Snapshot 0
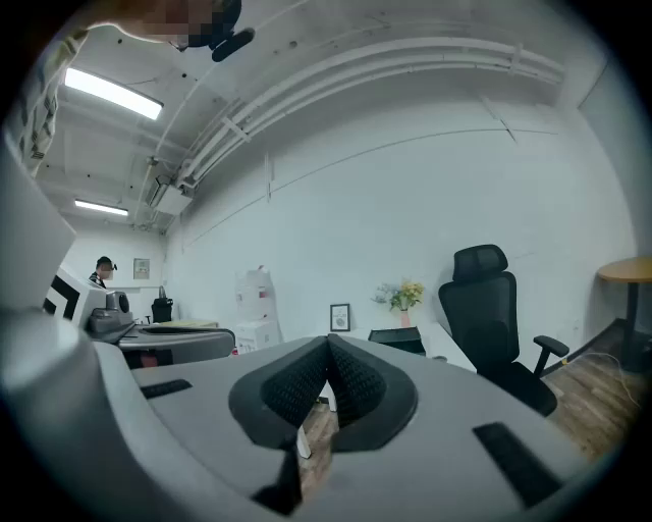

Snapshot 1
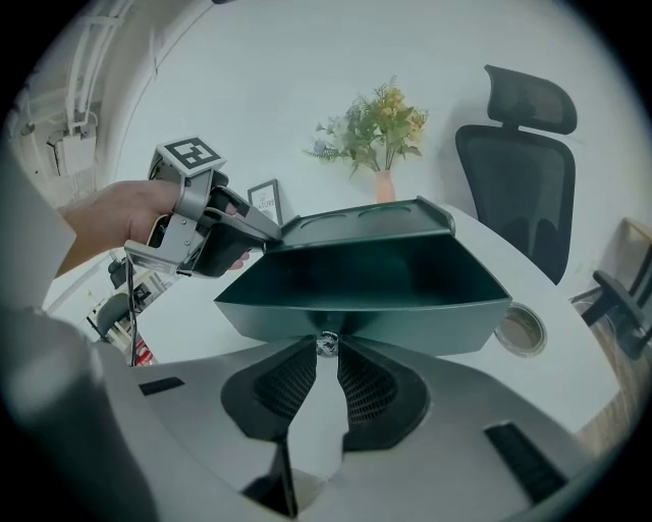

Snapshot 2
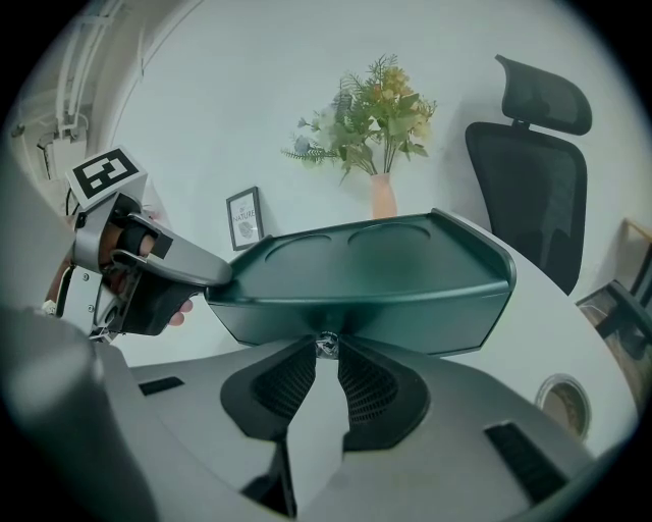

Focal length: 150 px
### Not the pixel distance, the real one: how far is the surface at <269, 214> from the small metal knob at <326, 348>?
approximately 19.9 in

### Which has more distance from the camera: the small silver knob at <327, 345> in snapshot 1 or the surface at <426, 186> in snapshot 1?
the surface at <426, 186> in snapshot 1

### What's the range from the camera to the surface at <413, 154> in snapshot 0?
approximately 38.8 in

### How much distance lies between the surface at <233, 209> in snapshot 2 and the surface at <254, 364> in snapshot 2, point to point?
approximately 23.1 in

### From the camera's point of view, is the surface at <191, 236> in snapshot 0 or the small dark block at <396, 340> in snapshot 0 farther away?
the surface at <191, 236> in snapshot 0

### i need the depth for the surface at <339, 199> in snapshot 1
approximately 20.9 in

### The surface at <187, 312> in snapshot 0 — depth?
approximately 90.8 in

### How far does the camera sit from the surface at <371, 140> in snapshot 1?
approximately 11.4 in

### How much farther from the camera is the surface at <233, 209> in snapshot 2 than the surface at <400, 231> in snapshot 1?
13.6 in

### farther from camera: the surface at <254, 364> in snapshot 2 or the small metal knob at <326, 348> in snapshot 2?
the small metal knob at <326, 348> in snapshot 2

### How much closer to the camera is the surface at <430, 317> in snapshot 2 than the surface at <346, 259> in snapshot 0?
42.1 in

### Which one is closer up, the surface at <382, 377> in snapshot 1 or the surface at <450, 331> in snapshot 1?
the surface at <382, 377> in snapshot 1

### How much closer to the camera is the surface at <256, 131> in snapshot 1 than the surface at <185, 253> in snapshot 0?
78.3 in

